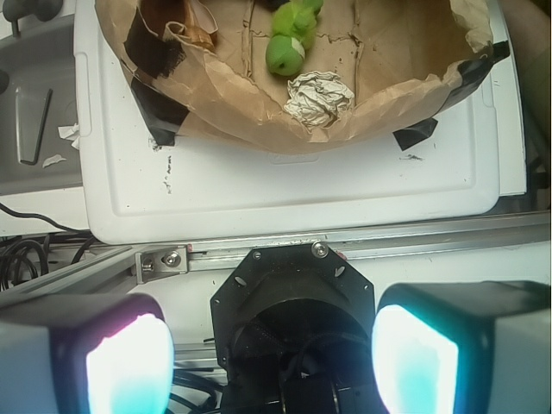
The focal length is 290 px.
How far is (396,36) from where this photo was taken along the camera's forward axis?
26.9 centimetres

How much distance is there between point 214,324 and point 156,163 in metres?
0.164

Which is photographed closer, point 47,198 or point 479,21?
point 479,21

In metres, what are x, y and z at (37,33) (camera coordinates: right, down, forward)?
(-0.252, -0.199, 0.285)

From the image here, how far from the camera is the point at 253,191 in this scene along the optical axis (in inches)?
10.85

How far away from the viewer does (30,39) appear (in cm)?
28.8

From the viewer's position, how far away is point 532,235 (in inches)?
10.78

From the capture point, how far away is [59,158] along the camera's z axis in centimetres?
31.1

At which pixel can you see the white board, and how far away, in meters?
(285, 194), 0.276 meters

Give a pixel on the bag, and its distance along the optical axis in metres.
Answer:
(259, 128), 0.160 metres

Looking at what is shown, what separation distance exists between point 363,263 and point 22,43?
447mm

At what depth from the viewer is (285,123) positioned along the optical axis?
0.145 m

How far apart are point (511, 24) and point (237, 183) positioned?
1.119 feet

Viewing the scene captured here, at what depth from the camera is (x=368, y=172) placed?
0.275 metres

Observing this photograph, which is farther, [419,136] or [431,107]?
[419,136]

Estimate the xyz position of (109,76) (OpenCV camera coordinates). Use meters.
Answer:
(-0.151, -0.134, 0.273)

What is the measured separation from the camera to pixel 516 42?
26.6 cm

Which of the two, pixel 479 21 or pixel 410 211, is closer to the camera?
pixel 479 21

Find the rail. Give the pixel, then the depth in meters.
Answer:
(345, 249), 0.276 meters

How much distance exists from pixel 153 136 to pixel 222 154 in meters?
0.066
